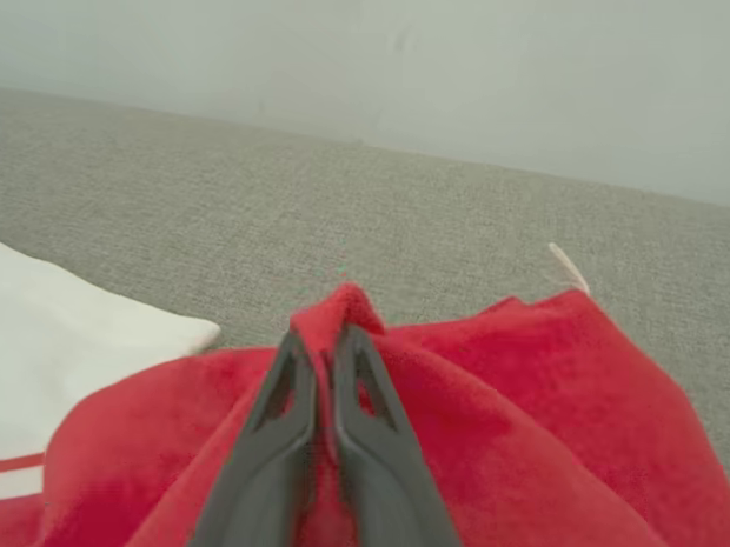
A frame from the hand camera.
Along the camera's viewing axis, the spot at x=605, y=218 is 25.9cm out.
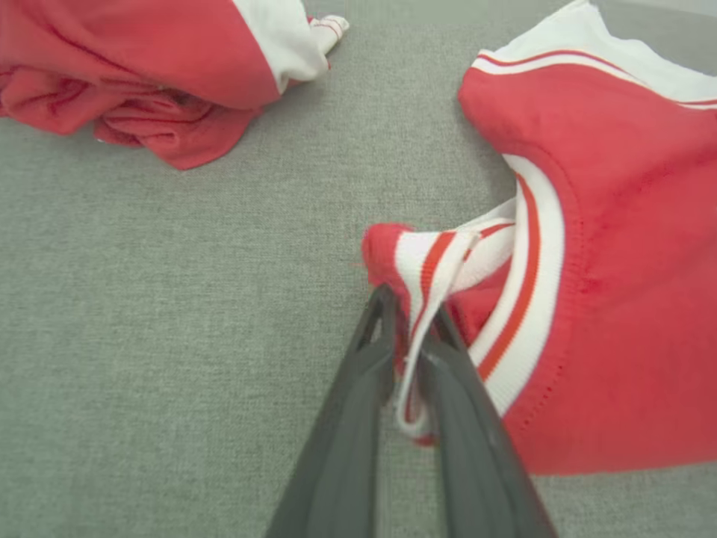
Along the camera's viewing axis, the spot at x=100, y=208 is 17.1cm out.
